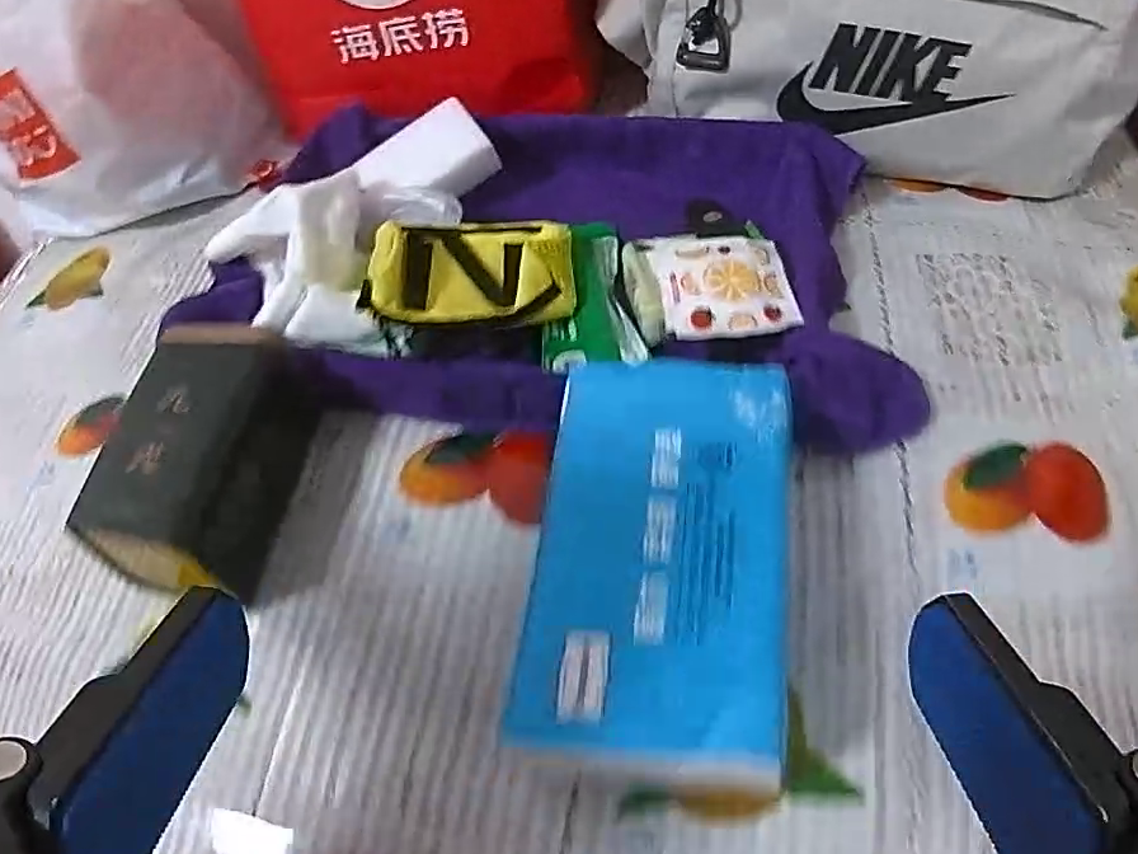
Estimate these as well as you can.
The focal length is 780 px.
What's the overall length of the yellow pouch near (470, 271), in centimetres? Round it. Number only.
10

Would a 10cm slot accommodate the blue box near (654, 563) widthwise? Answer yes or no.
Yes.

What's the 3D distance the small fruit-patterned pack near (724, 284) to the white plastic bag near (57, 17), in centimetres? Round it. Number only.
44

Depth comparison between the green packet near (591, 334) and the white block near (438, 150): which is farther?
white block

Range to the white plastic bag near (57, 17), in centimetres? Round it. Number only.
38

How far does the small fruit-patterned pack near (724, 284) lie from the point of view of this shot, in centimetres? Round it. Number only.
36

